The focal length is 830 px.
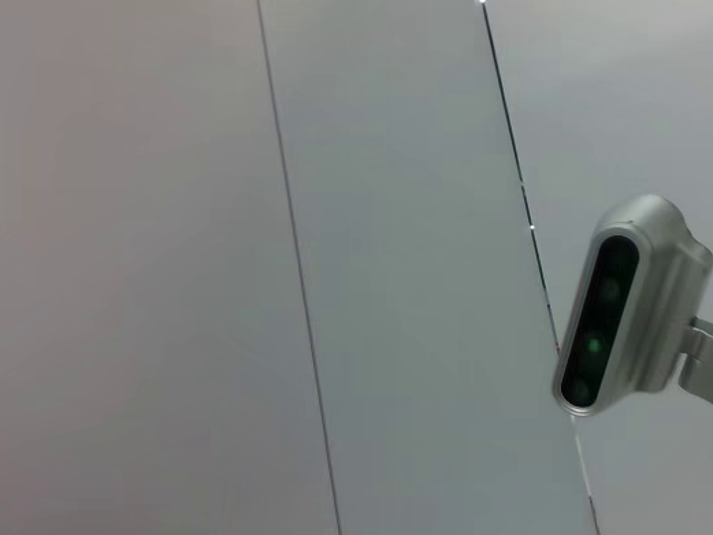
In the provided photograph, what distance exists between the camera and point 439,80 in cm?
88.3

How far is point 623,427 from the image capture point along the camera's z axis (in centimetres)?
88.4

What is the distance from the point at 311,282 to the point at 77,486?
25.2cm

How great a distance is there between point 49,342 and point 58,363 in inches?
0.49

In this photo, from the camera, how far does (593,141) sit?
2.832ft

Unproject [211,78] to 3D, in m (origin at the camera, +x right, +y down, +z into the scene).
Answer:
(-0.108, -0.141, 0.634)

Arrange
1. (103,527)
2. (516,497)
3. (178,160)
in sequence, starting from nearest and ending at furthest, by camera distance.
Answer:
(103,527) < (178,160) < (516,497)

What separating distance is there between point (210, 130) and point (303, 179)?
0.096m

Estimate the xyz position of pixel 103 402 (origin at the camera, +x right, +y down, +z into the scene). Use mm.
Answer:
(-147, 79, 490)

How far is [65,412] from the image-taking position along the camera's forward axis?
0.470 meters

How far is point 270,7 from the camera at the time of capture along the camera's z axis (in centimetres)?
70.8

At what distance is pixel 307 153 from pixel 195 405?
25.0 centimetres

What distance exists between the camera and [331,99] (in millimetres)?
741

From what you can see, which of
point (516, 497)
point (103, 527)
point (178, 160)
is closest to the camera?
point (103, 527)

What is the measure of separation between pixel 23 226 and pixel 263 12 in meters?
0.306

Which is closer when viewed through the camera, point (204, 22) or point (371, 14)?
point (204, 22)

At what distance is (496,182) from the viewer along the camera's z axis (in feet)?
3.009

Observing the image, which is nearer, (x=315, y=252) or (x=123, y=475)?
(x=123, y=475)

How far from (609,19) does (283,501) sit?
0.569 metres

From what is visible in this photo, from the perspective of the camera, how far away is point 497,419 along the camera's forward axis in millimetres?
813

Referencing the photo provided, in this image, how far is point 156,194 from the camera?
0.563 m

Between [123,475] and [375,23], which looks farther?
[375,23]

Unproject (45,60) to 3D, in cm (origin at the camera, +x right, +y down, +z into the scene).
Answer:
(-19.1, -12.7, 52.7)
